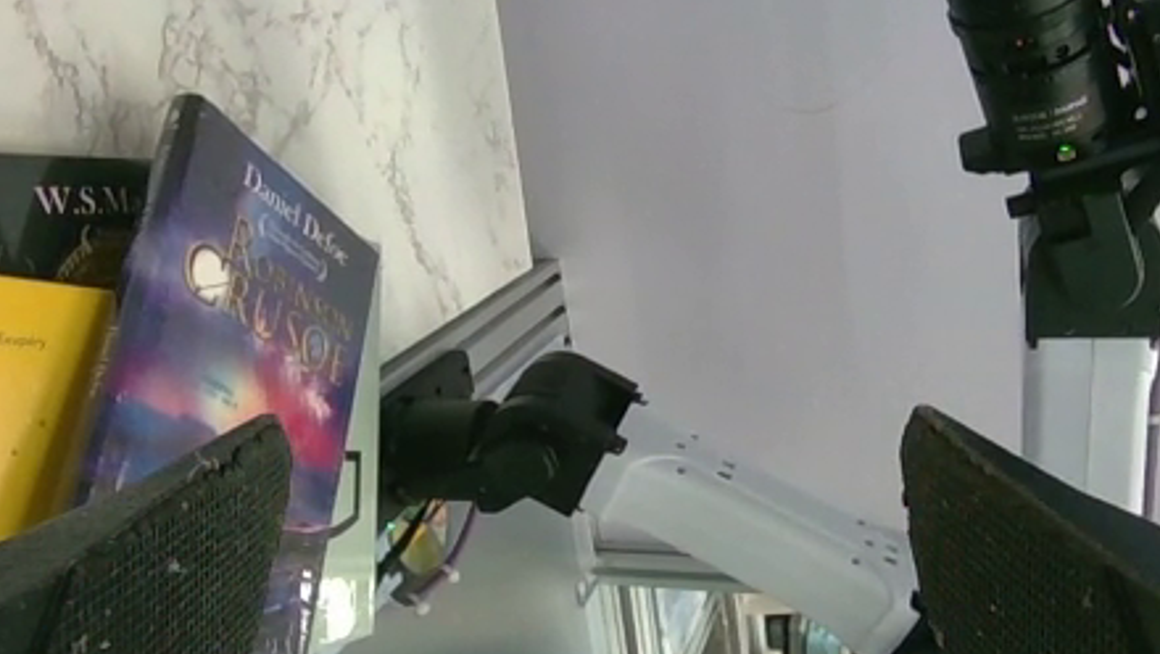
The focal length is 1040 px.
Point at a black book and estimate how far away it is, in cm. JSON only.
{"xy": [9, 214], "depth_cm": 37.7}
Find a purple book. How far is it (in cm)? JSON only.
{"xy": [249, 286], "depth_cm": 43.9}
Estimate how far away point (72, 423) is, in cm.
37.9
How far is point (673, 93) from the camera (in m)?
0.83
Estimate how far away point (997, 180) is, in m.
0.78
